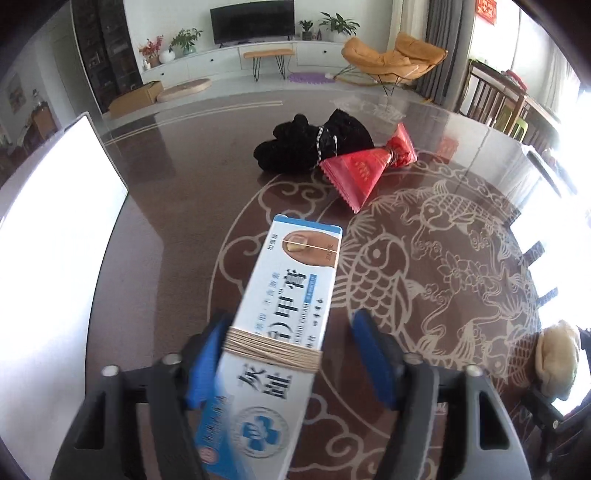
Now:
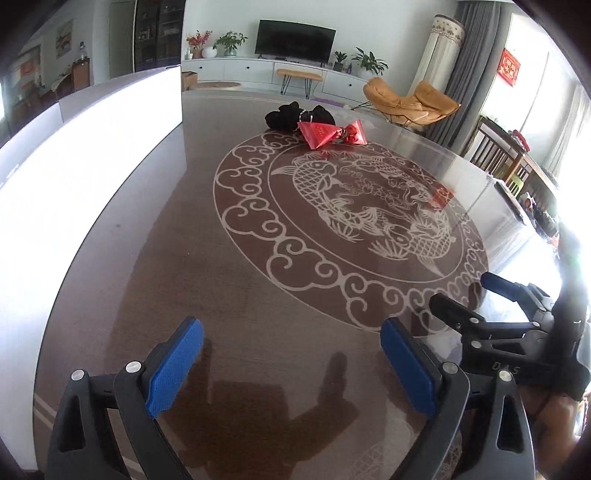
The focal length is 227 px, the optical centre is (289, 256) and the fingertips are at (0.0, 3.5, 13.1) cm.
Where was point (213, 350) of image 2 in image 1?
out of view
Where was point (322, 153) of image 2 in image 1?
[372, 213]
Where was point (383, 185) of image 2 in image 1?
[468, 256]
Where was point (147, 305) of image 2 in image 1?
out of view
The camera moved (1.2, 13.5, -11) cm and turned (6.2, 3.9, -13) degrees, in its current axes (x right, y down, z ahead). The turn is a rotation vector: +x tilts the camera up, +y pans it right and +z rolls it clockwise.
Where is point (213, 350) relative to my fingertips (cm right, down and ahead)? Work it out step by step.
Match in image 1: out of view, so can't triangulate
Depth ≈ 12.1 cm
Right of the camera ≈ -4.5 cm
Down from the camera ≈ 5.6 cm
Offset = (right, down, depth) - fingertips = (-4.5, 5.6, 12.1) - (0.0, 3.5, 13.1) = (-4.5, 2.1, -1.0) cm
Between the fingers? no
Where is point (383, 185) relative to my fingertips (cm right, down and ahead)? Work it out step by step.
Match in image 1: (468, 256)
Lens distortion: too large to triangulate
Depth ≈ 25.7 cm
Right of the camera ≈ 11.6 cm
Down from the camera ≈ -8.7 cm
Offset = (right, down, depth) - fingertips = (11.6, -8.7, 25.7) - (0.0, 3.5, 13.1) = (11.6, -12.2, 12.6) cm
Between the fingers? no
